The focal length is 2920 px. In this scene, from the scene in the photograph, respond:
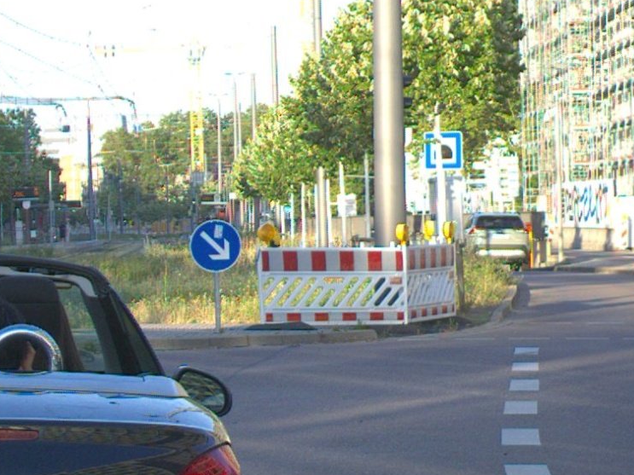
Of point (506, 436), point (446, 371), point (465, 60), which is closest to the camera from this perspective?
point (506, 436)

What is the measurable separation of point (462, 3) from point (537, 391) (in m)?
16.5

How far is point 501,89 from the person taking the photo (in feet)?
134

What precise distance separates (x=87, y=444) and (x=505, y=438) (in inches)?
542

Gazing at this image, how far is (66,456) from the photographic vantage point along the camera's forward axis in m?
6.34

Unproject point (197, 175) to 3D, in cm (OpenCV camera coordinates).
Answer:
(-137, -71, 3363)

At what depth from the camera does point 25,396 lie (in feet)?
23.1

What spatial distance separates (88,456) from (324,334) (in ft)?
92.2

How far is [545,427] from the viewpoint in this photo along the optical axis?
69.0 ft

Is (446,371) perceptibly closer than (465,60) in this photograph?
Yes

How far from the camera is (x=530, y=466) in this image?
1775 centimetres

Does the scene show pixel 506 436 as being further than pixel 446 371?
No

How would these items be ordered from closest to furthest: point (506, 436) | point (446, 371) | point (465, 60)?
point (506, 436) → point (446, 371) → point (465, 60)

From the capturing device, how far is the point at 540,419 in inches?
856

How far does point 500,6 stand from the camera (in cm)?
4104

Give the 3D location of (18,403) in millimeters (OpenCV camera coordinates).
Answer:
(-692, 382, 6771)

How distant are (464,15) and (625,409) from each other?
61.7 ft

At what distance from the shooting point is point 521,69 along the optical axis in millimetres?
41194

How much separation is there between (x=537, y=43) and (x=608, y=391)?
17.1m

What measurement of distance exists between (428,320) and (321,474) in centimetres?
1899

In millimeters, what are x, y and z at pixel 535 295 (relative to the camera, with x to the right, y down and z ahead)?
(3414, 908, 45744)

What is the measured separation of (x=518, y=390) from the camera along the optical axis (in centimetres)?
2541
